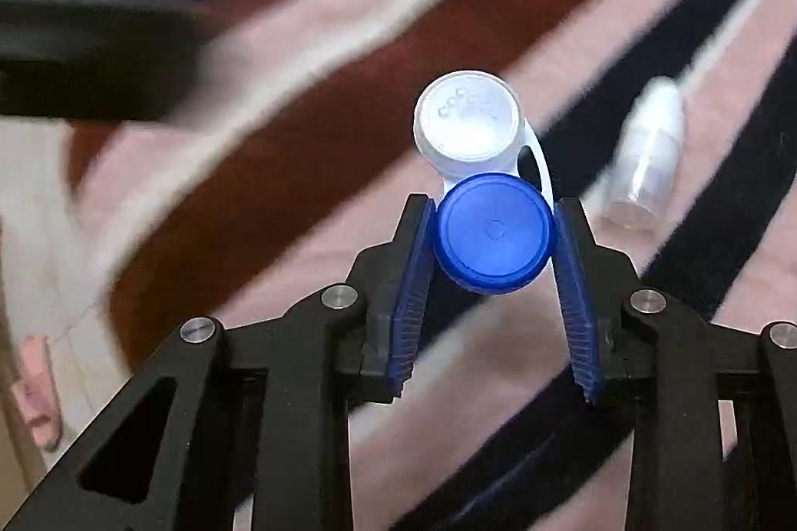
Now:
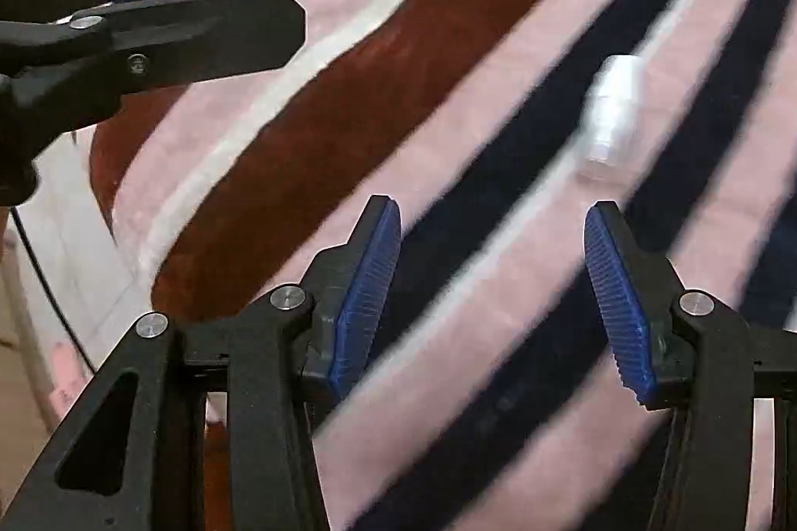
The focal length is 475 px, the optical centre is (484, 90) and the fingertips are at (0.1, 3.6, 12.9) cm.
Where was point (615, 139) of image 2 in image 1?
[652, 180]
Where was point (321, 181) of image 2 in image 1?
[301, 197]
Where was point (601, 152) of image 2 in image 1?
[636, 193]
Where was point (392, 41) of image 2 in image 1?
[400, 52]
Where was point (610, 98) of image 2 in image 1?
[649, 133]
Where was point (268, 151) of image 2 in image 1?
[248, 158]
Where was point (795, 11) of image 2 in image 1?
out of view
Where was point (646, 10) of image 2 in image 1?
[688, 40]
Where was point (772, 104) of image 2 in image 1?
out of view
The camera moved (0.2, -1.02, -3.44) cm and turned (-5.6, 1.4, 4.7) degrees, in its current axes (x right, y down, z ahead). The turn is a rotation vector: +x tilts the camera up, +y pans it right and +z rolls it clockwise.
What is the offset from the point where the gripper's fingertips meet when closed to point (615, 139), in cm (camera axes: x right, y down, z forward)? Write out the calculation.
Same point in image 1: (652, 180)
Lens distortion: too large to triangulate
Estimated depth: about 21.4 cm
Right of the camera: about 6.1 cm
Down from the camera: about 2.3 cm
Offset = (right, down, depth) - fingertips = (6.1, 2.3, 21.4) - (0.1, 3.6, 12.9) = (6.0, -1.3, 8.5) cm
Between the fingers? no
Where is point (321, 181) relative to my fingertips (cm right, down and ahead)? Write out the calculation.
Same point in image 1: (301, 197)
Lens distortion: too large to triangulate
Estimated depth: about 21.7 cm
Right of the camera: about -7.9 cm
Down from the camera: about 4.4 cm
Offset = (right, down, depth) - fingertips = (-7.9, 4.4, 21.7) - (0.1, 3.6, 12.9) = (-8.0, 0.8, 8.8) cm
Between the fingers? no
